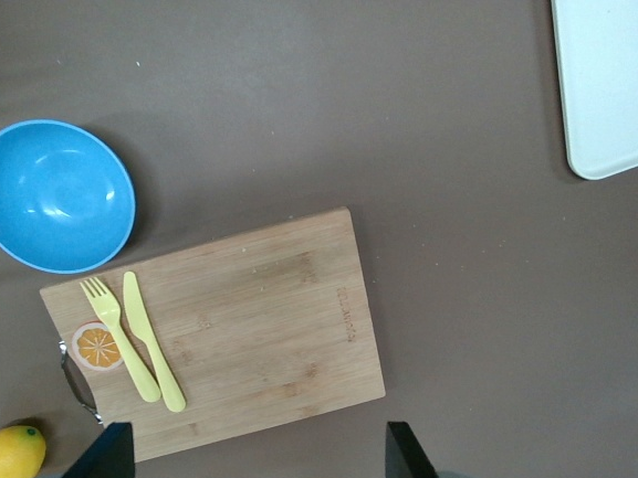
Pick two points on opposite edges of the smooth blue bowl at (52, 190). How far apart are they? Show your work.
Physical size ≈ 13.2 cm
Endpoints: (1, 248), (105, 145)
Size in the image = √((105 - 1)² + (248 - 145)²) = 146 px
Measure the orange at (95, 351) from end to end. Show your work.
Physical size ≈ 5.4 cm
Endpoints: (83, 326), (104, 369)
Size in the image = √((104 - 83)² + (369 - 326)²) = 48 px
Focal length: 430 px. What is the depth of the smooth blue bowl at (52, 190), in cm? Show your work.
Depth = focal length · physical size / size in the image = 430 · 13.2 / 146 = 38.9 cm
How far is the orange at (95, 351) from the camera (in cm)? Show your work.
Depth = focal length · physical size / size in the image = 430 · 5.4 / 48 = 48.4 cm
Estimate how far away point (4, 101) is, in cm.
38.9
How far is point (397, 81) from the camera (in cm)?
41.7
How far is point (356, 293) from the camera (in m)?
0.469
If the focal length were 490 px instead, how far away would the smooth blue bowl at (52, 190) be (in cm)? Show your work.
Depth = focal length · physical size / size in the image = 490 · 13.2 / 146 = 44.3 cm
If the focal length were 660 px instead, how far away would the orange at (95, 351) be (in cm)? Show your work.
Depth = focal length · physical size / size in the image = 660 · 5.4 / 48 = 74.3 cm
